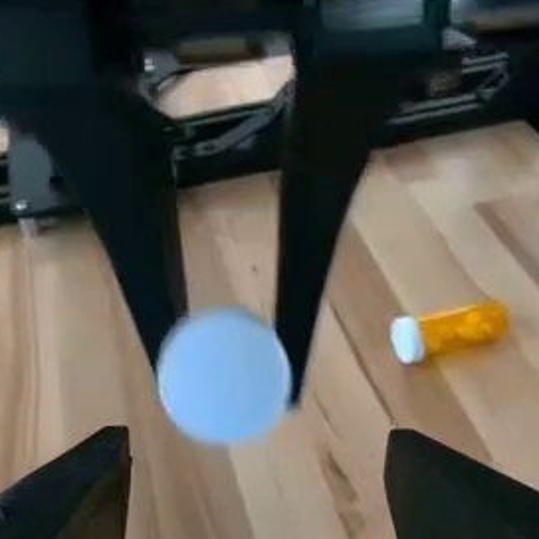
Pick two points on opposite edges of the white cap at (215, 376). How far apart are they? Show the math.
Real size ≈ 2.5 cm
Edges: (157, 376), (290, 376)
Apparent size = 290 - 157 = 133 px
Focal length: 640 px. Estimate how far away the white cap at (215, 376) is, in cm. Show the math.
Depth = focal length × real size / apparent size = 640 × 2.5 / 133 = 12.0 cm
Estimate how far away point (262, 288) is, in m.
0.424
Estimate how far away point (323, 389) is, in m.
0.368
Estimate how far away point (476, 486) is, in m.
0.082
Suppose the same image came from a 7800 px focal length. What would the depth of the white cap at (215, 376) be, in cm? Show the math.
Depth = focal length × real size / apparent size = 7800 × 2.5 / 133 = 146.6 cm
